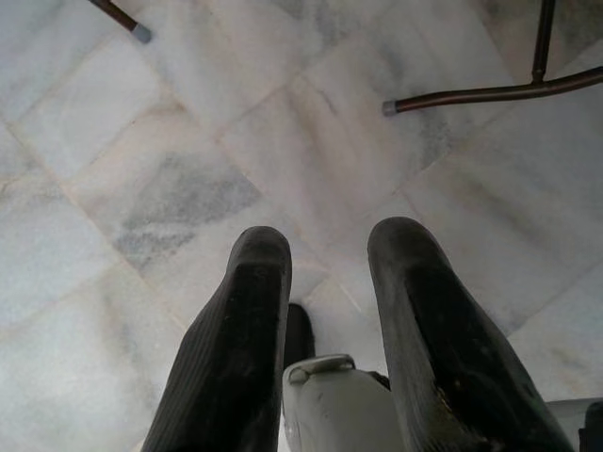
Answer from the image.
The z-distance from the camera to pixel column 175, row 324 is 64 centimetres.
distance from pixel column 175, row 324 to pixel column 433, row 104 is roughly 57 centimetres
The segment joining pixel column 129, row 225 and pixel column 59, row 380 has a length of 28 centimetres.
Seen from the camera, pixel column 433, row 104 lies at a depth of 64 centimetres.
